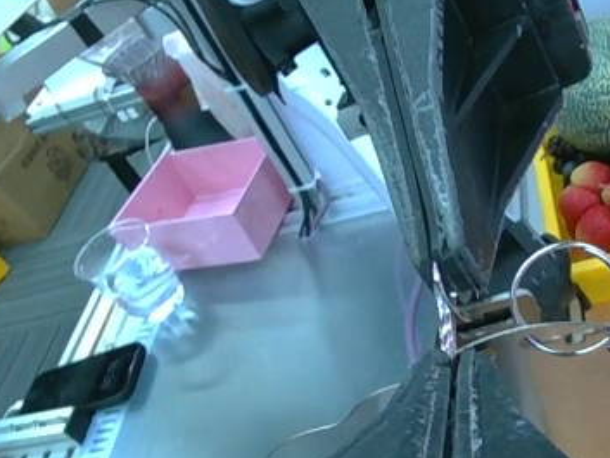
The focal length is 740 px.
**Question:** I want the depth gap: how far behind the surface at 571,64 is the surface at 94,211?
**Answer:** Just about 2.892m.

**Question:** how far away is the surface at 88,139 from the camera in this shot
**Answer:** Roughly 1.642m.

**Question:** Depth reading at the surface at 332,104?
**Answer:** It's 0.535m away.

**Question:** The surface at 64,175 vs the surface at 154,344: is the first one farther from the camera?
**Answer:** Yes.

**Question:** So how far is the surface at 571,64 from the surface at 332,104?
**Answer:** ~0.346m

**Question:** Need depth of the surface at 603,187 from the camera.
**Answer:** 0.598m.

